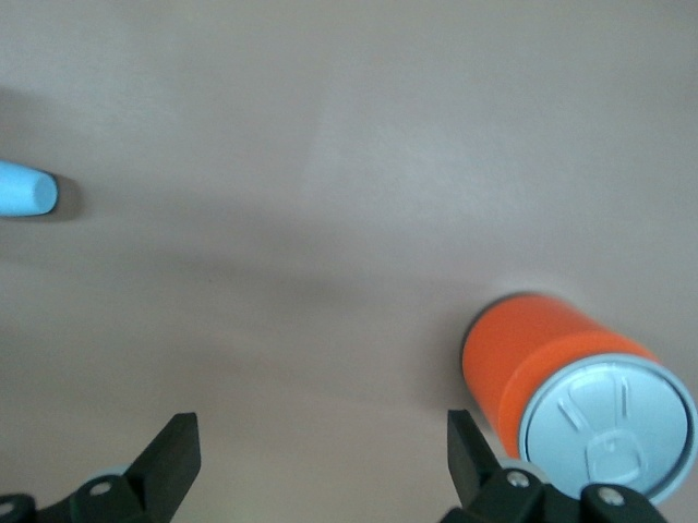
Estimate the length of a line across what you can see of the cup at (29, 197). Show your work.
Actual size: about 6.3 cm
Endpoints: (29, 167), (29, 216)
Size in the image = 216 - 167 = 49 px
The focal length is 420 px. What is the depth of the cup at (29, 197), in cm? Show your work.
Distance from the camera = focal length * actual size / size in the image = 420 * 6.3 / 49 = 54.0 cm
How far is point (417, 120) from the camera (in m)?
0.543
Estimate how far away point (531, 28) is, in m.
0.519
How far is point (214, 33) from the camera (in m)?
0.532
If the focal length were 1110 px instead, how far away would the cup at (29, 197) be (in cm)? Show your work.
Distance from the camera = focal length * actual size / size in the image = 1110 * 6.3 / 49 = 142.7 cm
